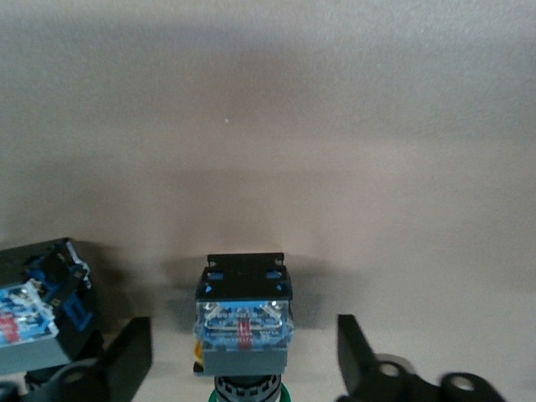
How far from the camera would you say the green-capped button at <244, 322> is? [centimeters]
12.9
